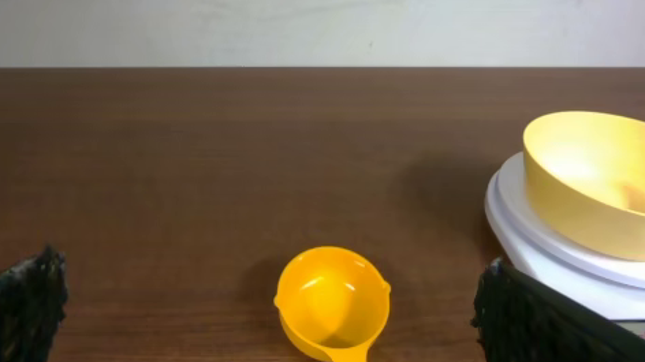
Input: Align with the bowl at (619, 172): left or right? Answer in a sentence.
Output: Compared with the jaws, the bowl at (619, 172) is off to the right.
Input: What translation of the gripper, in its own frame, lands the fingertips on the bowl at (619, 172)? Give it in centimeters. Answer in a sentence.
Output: In the end effector's frame, the offset from the fingertips to the bowl at (619, 172) is 25.7 cm right, 10.4 cm down and 21.1 cm forward.
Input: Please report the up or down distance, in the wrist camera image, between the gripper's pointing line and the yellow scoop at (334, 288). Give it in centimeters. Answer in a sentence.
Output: Measured in the wrist cam image, the yellow scoop at (334, 288)'s vertical distance from the end effector's aim line is 14.2 cm down.
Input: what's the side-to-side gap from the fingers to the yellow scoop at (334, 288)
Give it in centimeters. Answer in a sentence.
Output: Compared with the fingertips, the yellow scoop at (334, 288) sits off to the side by 3.6 cm right.
